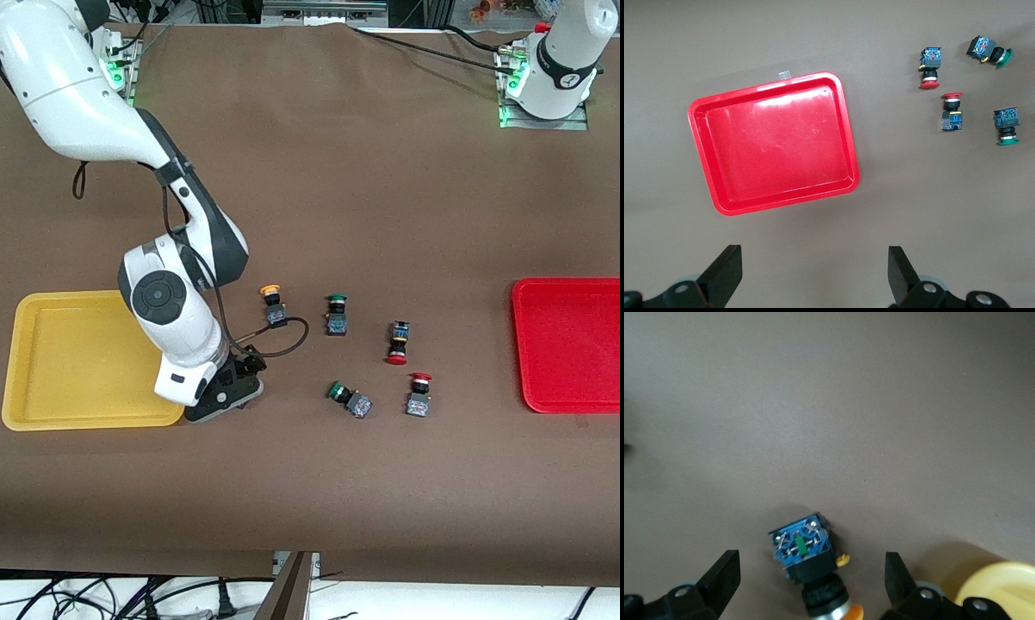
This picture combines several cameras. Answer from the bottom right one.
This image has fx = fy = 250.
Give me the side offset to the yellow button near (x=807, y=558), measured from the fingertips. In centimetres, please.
Compared with the fingertips, the yellow button near (x=807, y=558) sits off to the side by 0.4 centimeters left.
